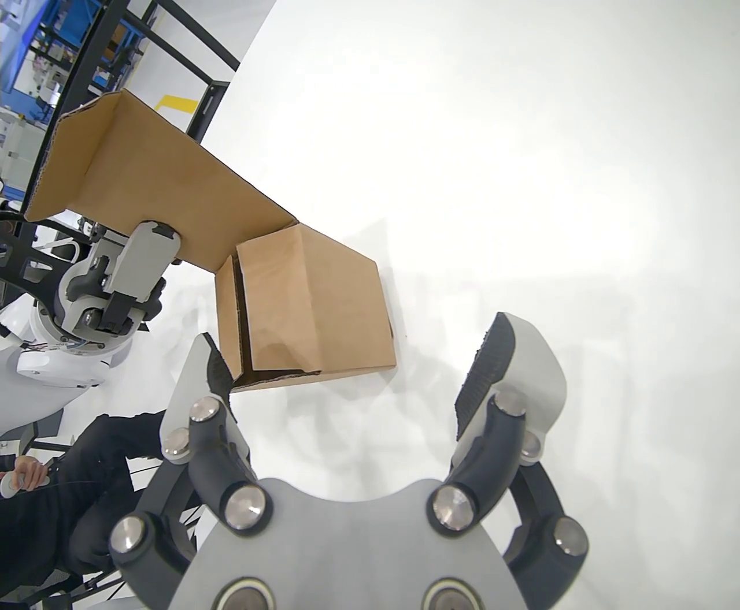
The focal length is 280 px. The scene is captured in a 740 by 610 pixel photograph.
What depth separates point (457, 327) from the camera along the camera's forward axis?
189 millimetres

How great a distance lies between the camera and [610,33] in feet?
0.520

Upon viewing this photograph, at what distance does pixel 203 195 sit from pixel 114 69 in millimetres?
3707

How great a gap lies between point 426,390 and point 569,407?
0.084 m

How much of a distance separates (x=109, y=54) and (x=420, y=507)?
383.0cm

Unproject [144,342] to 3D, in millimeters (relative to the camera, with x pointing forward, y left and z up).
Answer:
(1681, 1277, -232)

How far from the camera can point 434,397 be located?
0.190 m

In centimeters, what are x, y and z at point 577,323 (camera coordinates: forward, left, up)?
(15.2, -12.6, -1.1)

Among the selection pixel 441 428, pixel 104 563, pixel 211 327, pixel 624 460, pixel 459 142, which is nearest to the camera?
pixel 624 460

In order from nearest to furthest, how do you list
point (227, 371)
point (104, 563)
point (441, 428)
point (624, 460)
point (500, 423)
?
1. point (500, 423)
2. point (227, 371)
3. point (624, 460)
4. point (441, 428)
5. point (104, 563)

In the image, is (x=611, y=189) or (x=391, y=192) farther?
(x=391, y=192)

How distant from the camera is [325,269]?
0.156m

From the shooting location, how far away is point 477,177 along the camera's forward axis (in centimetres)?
19.7

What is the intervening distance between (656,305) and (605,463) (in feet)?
0.286

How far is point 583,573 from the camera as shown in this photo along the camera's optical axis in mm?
131

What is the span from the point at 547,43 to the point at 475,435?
273mm

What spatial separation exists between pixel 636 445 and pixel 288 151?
383 millimetres

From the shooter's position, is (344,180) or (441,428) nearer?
(441,428)

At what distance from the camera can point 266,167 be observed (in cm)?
33.4

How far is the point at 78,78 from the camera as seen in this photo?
1.584ft

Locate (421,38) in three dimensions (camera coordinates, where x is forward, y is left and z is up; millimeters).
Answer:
(244, -62, 251)

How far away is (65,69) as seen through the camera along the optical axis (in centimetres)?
207.6

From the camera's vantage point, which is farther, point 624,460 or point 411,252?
point 411,252
